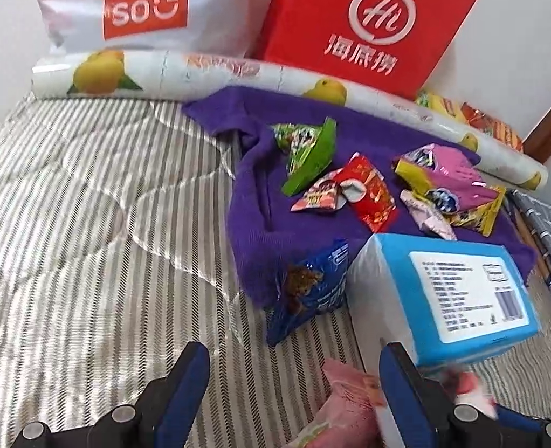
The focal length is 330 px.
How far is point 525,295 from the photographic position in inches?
8.51

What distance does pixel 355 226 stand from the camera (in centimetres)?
27.9

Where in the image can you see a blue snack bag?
(307,288)

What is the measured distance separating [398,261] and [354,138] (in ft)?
0.735

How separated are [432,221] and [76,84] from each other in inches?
15.05

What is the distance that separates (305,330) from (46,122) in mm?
312

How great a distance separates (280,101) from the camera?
34.1 cm

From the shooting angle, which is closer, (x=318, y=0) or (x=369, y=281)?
(x=369, y=281)

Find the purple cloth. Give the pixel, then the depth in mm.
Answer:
(257, 213), 209 mm

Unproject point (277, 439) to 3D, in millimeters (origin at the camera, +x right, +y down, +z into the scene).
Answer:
(0, 118, 155)

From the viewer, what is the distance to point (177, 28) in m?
0.290

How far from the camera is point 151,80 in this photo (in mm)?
299

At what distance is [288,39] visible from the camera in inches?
13.95

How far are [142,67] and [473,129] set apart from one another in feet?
1.525

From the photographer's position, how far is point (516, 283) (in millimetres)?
219

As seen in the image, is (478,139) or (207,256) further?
(478,139)

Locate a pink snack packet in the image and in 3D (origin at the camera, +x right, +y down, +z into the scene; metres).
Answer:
[338,433], at (0.032, 0.108, 0.144)

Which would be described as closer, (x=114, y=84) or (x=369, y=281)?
(x=369, y=281)

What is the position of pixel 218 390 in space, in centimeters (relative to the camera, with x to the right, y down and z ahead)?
(-3.3, 9.2, 16.7)

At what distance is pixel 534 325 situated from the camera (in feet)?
0.655
